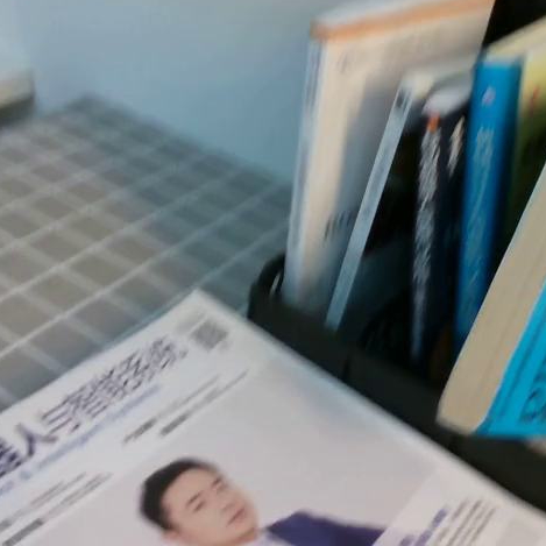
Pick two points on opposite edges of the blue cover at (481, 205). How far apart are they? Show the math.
True span ≈ 2.3 cm
Endpoints: (462, 203), (502, 208)
Span in pixels = √((502 − 462)² + (208 − 203)²) = 40 px
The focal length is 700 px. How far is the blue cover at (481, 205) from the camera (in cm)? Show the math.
Distance from the camera = focal length × true span ÷ span in pixels = 700 × 2.3 ÷ 40 = 40.2 cm
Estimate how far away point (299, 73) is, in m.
0.693
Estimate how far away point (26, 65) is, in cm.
88.0
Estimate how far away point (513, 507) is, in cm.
41.7
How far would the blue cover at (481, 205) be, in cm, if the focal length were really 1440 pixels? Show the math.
Distance from the camera = focal length × true span ÷ span in pixels = 1440 × 2.3 ÷ 40 = 82.8 cm
